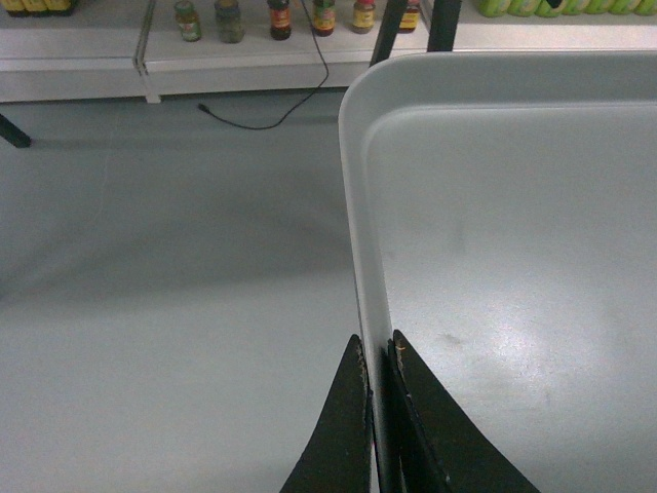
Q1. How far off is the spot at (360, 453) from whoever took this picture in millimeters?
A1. 64

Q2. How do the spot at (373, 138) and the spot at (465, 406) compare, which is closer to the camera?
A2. spot at (465, 406)

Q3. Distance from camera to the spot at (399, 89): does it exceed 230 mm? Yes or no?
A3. No.

